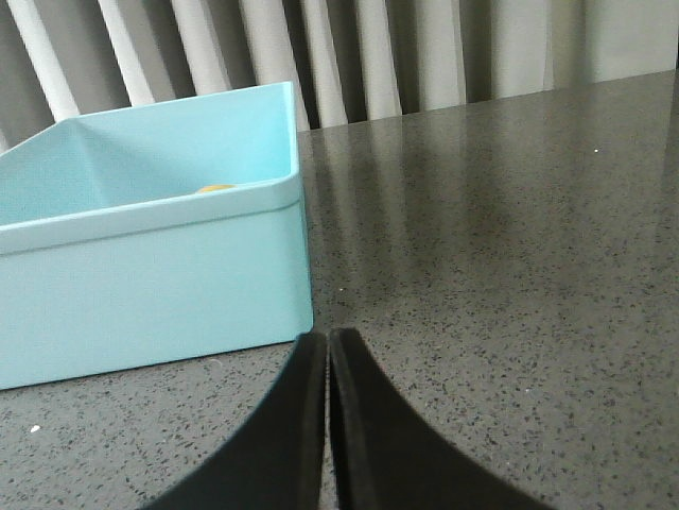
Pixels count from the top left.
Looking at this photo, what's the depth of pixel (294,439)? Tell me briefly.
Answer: Around 7.2 cm.
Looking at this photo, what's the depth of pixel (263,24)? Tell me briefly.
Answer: Around 69.7 cm.
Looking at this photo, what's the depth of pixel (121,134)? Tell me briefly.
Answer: Around 53.8 cm.
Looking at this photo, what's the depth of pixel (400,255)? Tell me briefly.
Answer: Around 38.3 cm.
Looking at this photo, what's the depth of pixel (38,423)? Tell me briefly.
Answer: Around 28.3 cm.
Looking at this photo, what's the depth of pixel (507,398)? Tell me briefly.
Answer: Around 24.8 cm.
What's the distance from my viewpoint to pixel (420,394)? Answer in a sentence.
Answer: That's 25.8 cm.
